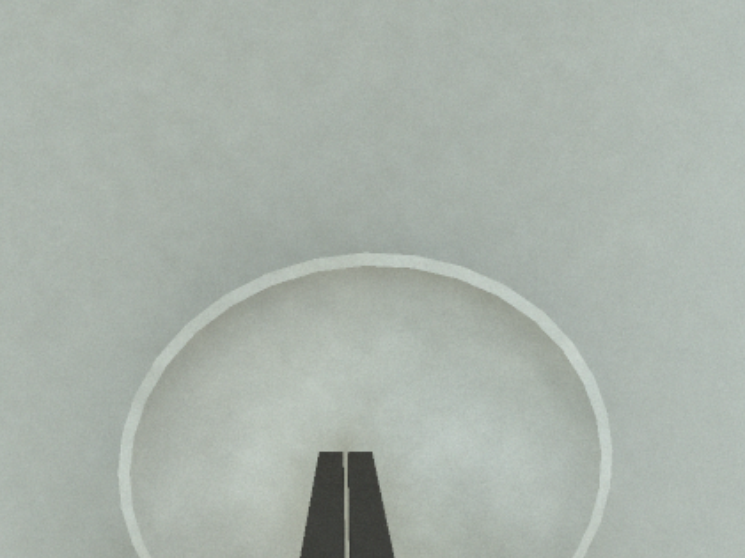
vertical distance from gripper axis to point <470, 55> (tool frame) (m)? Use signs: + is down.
-0.11
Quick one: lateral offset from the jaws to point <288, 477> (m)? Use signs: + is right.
-0.02
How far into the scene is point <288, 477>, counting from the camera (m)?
0.18
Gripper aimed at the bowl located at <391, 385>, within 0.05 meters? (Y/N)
Y
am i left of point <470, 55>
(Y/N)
Y
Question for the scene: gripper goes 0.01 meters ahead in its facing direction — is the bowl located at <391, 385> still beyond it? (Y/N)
Y
